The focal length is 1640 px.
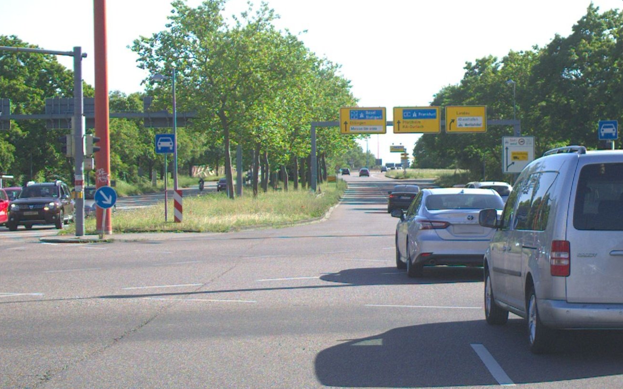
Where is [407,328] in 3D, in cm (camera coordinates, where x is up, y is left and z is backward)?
(-140, -101, -1726)

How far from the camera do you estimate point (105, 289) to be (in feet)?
76.0

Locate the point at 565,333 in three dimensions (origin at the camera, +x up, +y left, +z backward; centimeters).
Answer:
(-118, -217, -1395)

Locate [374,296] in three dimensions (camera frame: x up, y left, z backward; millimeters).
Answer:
(-1364, -843, -21978)

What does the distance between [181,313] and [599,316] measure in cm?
680

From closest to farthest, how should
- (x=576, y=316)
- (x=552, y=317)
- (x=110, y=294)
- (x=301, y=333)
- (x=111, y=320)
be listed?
(x=576, y=316), (x=552, y=317), (x=301, y=333), (x=111, y=320), (x=110, y=294)

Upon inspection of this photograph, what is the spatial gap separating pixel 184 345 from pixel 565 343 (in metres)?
3.73

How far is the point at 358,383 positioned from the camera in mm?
12784

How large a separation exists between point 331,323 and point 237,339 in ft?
6.68

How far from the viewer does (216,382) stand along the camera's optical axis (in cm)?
1272

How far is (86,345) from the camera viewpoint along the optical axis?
1544 cm

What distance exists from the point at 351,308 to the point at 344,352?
4.90m

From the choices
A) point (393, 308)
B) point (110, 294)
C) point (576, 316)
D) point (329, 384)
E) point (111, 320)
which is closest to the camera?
point (329, 384)

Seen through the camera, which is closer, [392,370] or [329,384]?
[329,384]

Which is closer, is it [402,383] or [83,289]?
[402,383]

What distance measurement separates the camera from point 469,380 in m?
12.9

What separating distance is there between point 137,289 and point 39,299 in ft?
7.65

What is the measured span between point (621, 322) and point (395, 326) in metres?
4.70

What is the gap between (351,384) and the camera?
12555 millimetres

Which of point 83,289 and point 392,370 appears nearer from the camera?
point 392,370

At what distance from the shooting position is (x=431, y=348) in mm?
15370

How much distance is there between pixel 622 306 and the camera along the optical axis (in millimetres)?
13425

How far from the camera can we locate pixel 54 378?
13059mm
